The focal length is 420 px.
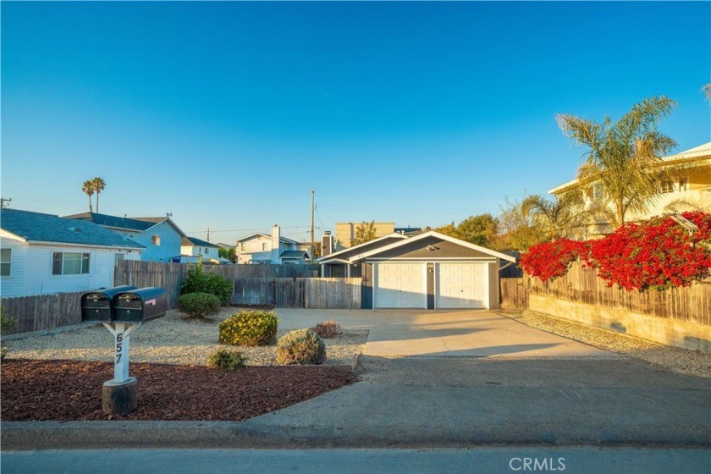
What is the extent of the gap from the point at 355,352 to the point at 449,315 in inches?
316

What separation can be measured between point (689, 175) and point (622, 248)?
11450 millimetres

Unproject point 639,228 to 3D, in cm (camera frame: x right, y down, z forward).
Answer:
(682, -21, 1002)

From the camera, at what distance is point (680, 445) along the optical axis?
165 inches

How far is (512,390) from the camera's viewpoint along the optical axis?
5777 mm

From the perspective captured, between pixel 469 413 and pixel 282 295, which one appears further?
pixel 282 295

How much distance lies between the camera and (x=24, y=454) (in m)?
3.98

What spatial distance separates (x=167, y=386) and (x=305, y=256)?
51861 mm

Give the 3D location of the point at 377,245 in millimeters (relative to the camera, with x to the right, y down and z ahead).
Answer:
(1249, 514, 24109)

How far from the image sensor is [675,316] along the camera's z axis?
357 inches

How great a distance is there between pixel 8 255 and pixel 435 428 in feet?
64.9

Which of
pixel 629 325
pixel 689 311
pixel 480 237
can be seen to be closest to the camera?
pixel 689 311

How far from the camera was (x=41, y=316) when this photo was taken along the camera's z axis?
33.4 ft

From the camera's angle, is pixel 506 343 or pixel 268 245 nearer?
pixel 506 343

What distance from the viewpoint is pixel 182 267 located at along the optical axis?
1639cm

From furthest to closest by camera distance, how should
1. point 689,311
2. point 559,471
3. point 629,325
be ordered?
point 629,325 > point 689,311 > point 559,471

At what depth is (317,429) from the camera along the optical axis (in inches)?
172

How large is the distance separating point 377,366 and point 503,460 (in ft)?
12.0

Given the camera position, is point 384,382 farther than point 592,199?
No

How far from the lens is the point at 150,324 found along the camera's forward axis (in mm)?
12047

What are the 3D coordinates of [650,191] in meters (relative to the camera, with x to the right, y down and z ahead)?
(9.39, -1.44, 13.27)

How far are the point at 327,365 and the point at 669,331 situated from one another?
7.68m

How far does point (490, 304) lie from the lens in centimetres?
1777
